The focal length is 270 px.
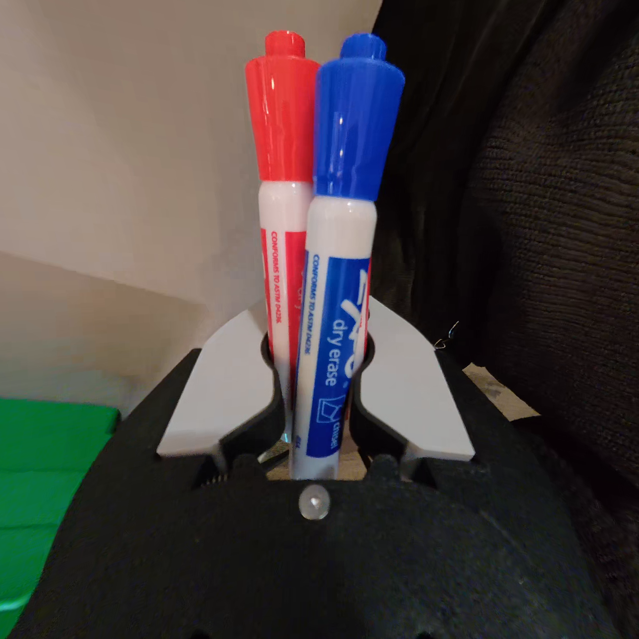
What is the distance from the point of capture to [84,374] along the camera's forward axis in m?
0.164

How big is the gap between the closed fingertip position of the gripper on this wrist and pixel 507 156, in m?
0.165

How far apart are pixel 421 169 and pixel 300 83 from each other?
8.25 inches

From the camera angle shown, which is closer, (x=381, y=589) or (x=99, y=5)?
(x=381, y=589)

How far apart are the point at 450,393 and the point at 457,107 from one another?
239 millimetres

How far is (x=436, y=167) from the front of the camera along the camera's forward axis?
22.3 centimetres

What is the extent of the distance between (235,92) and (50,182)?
94 millimetres

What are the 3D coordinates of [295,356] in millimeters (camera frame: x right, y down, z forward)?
(-8, 12, 89)

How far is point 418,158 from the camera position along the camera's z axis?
0.752 feet

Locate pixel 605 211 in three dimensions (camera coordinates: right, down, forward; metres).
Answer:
(0.158, -0.060, 0.148)

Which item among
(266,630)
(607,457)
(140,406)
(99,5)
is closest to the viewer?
(266,630)

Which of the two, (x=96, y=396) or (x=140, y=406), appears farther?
(x=96, y=396)

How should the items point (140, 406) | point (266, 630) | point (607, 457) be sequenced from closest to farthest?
point (266, 630) → point (140, 406) → point (607, 457)

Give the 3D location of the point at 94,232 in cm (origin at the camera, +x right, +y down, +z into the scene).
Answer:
(-11.3, -4.3, 13.4)

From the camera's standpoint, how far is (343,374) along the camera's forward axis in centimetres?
7.7

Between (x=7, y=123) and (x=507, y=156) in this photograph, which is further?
(x=507, y=156)

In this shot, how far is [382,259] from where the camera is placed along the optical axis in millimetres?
252

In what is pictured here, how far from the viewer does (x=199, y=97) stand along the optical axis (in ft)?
0.403

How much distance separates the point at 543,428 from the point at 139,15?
1.067ft

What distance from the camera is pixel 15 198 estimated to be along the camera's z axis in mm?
121

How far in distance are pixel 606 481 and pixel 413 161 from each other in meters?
0.263

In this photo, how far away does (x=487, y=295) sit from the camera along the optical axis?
0.698ft

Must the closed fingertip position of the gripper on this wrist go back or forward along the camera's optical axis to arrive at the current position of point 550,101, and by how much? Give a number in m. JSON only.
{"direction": "forward", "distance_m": 0.021}

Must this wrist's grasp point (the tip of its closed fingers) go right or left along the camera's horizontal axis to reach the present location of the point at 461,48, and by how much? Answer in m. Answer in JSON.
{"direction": "right", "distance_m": 0.106}

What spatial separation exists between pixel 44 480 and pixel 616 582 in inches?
11.55

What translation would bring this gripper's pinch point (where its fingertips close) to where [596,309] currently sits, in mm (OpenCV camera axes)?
(160, 3, 9)

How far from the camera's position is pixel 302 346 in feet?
0.252
